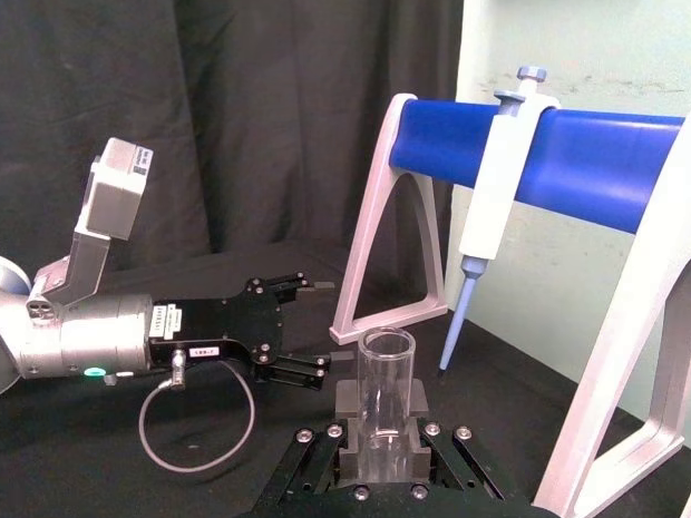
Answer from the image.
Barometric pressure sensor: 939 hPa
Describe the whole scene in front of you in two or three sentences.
My gripper is holding a clear, open-topped cylindrical container upright over a black surface. To the left is another robotic arm with a black gripper and a looping grey cable, and to the right a white and blue pipette hangs on a stand with a blue crossbar. Dark fabric and a pale wall fill the background.
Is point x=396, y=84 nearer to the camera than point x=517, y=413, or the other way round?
Point x=517, y=413, I think.
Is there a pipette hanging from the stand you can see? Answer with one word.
Yes
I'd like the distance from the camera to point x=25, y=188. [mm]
It's roughly 605mm from the lens.
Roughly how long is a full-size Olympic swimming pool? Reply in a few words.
50 metres
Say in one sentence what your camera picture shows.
It shows a lab-style setup with a clear vessel held in a gripper, a second robot arm on the left, and a pipette on a stand on the right.
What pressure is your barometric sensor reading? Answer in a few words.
939 hPa
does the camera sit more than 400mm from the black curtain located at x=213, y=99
yes
